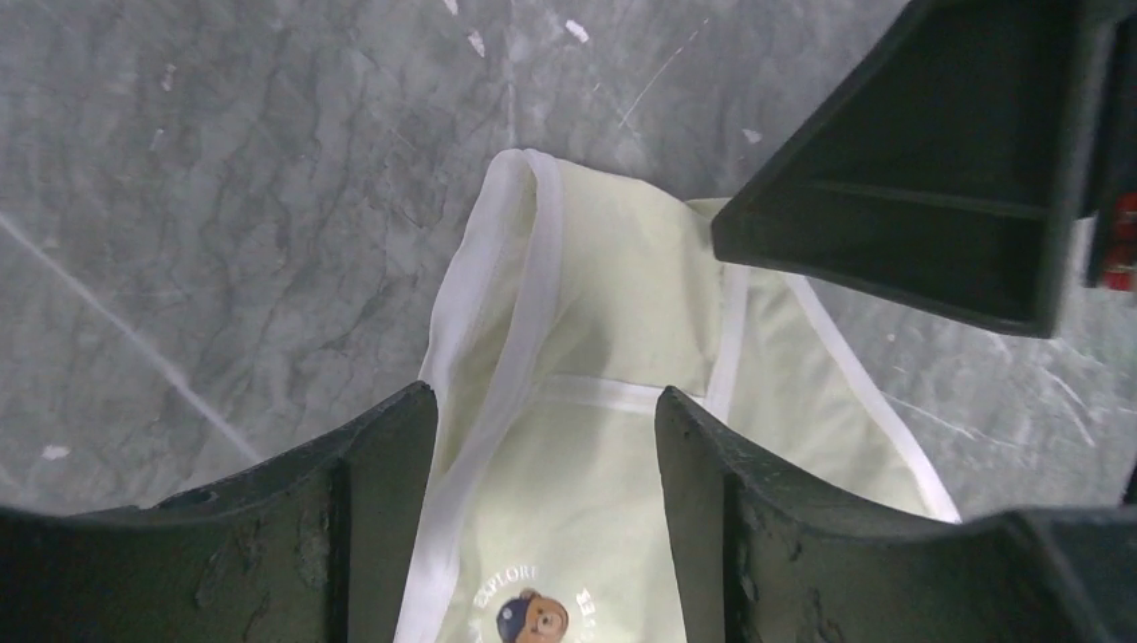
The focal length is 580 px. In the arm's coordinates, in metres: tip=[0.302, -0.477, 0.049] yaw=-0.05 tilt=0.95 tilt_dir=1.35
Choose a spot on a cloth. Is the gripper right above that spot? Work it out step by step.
Cloth: pixel (594, 311)
Where the gripper would land: (529, 387)
Error right in the image ~ 0.020 m
Error up in the image ~ 0.023 m
Image right, in the arm's axes = (cos(yaw), sin(yaw)) = (cos(-0.05), sin(-0.05)) = (0.999, -0.050)
Image up, in the arm's axes = (-sin(yaw), cos(yaw)) = (0.050, 0.999)
Move = error right * image right + error up * image up = 0.020 * (0.999, -0.050) + 0.023 * (0.050, 0.999) = (0.021, 0.022) m
New position = tip + move = (0.302, -0.477) + (0.021, 0.022) = (0.323, -0.455) m
Distance to move = sqrt(0.021**2 + 0.022**2) = 0.030 m
Lined up (within 0.02 m)? 0.030 >= 0.02, so no
